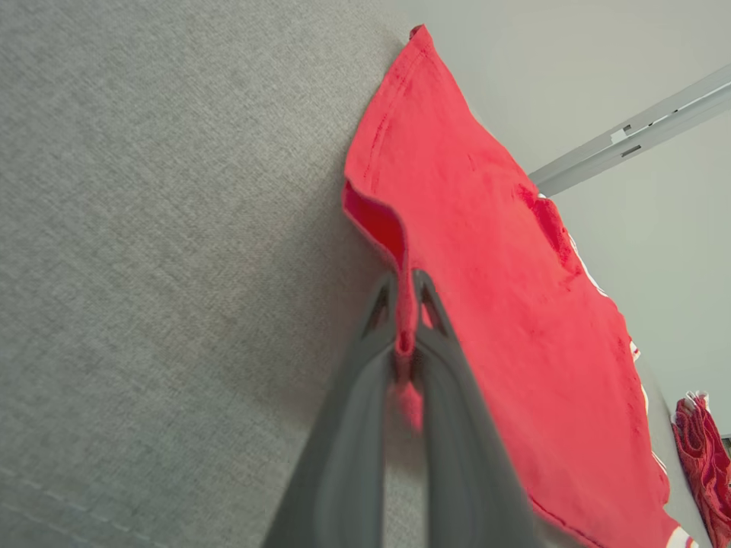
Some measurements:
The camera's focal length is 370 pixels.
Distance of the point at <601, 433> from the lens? Maybe 278 mm.
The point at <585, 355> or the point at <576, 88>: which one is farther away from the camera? The point at <576, 88> lies farther out.
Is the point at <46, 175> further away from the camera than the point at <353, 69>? Nope
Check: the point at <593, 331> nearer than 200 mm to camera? Nope
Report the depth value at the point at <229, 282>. 135 mm or so.
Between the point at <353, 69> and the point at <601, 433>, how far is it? Looks like 323 mm.
